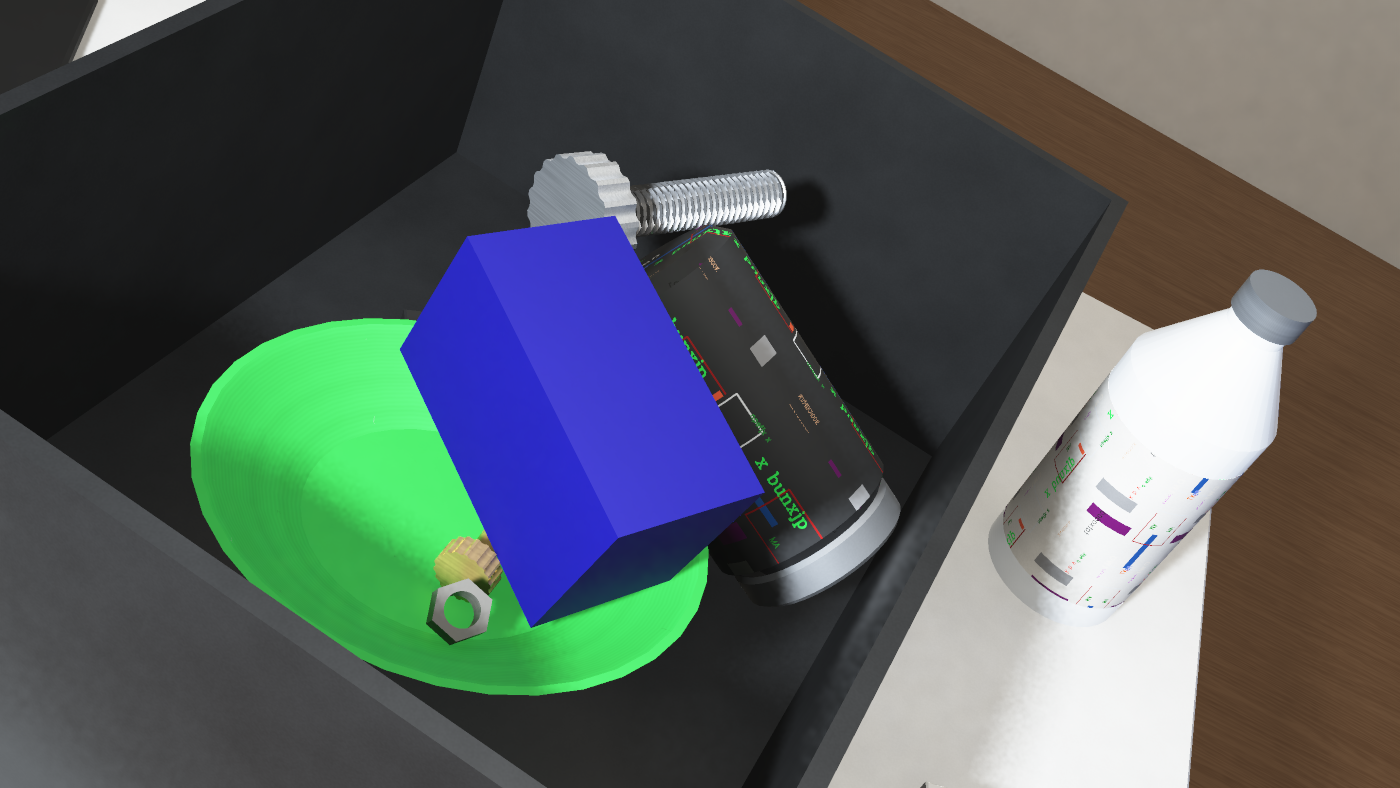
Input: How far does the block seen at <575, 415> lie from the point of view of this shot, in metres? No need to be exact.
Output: about 0.41 meters
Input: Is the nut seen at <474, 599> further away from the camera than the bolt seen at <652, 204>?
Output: nope
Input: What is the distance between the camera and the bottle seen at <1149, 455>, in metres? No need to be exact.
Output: about 0.61 meters
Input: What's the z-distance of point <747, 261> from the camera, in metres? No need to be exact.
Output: about 0.56 meters
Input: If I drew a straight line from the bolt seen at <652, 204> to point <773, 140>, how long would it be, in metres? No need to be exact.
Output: about 0.14 meters
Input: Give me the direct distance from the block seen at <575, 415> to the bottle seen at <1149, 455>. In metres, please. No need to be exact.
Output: about 0.30 meters
